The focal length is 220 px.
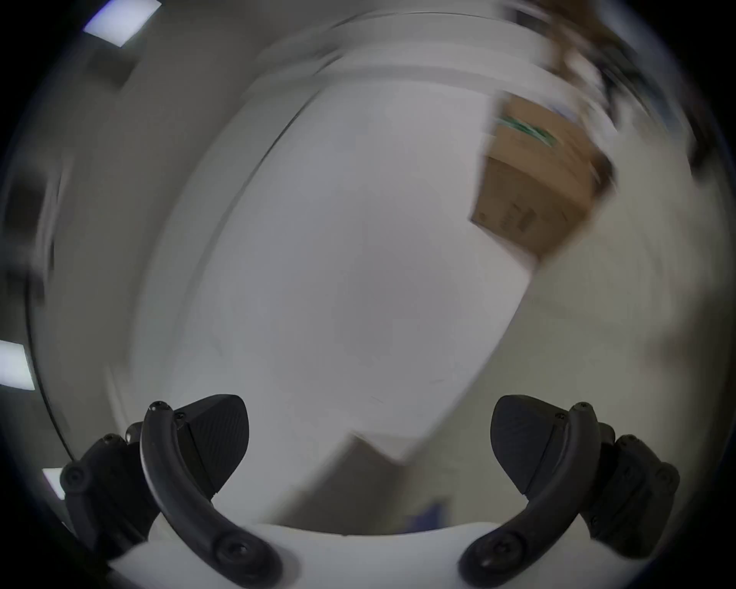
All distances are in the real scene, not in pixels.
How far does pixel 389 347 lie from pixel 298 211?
1235mm

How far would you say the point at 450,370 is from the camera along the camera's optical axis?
3.794 feet

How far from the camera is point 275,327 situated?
1.51 m

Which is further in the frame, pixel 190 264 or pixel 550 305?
pixel 190 264

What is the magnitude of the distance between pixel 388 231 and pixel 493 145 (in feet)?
2.75

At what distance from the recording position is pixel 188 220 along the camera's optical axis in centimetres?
157.8

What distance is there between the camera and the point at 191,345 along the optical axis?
1802 millimetres

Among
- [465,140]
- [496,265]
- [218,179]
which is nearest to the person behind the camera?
[496,265]

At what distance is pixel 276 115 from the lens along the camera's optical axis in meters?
1.67

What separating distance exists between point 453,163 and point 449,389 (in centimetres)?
150.4

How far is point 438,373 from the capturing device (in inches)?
46.21

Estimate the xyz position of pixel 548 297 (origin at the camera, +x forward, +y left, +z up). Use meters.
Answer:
(0.685, -0.725, -0.007)

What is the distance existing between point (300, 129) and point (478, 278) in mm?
2207

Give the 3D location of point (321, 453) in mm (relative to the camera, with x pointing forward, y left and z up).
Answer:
(1273, 335, -1133)

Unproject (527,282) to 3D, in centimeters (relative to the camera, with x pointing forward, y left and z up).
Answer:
(104.5, -91.8, 7.8)

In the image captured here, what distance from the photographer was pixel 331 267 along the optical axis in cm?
144.4

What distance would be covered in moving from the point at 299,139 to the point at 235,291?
1.61 metres

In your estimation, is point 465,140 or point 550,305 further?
point 465,140

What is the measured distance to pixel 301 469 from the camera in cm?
128.8

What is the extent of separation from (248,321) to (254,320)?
6.8cm

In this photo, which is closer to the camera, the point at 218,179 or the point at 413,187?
the point at 413,187

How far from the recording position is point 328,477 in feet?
2.49

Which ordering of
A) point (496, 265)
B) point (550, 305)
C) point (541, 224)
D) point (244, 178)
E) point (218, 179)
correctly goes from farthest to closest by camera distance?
point (244, 178) > point (218, 179) > point (496, 265) > point (541, 224) > point (550, 305)
